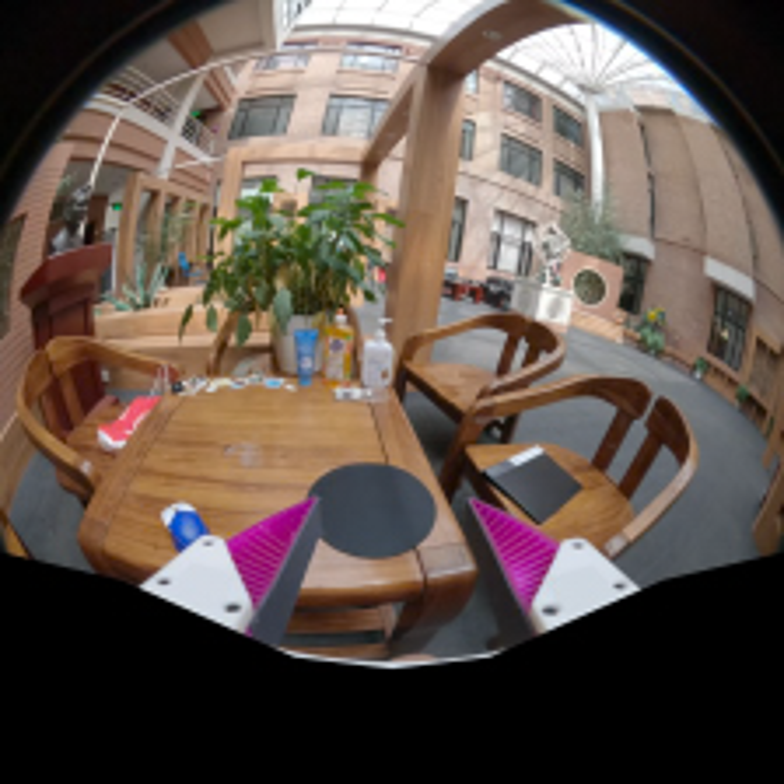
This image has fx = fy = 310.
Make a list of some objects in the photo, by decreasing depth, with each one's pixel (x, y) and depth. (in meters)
- green potted plant: [593, 229], 5.802 m
- wooden chair: [456, 390], 1.331 m
- white pump bottle: [376, 369], 0.869 m
- yellow bottle: [337, 334], 0.801 m
- black notebook: [533, 481], 0.799 m
- wooden chair: [603, 516], 0.686 m
- black round mat: [372, 512], 0.463 m
- blue and white tube: [183, 523], 0.327 m

